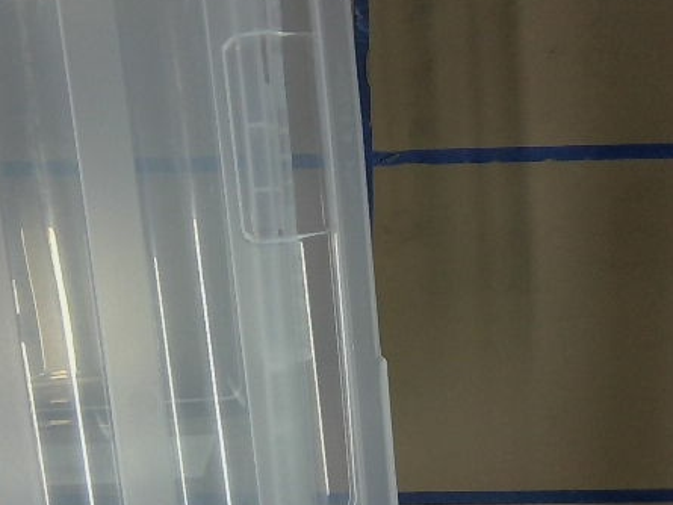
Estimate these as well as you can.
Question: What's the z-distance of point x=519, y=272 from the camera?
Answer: 48.4 cm

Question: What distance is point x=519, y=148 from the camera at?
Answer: 47.6 cm

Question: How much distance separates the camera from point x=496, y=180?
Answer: 47.8 cm

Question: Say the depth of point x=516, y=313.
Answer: 48.6 cm

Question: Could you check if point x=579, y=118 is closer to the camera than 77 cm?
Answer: yep

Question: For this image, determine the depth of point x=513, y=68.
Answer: 47.2 cm

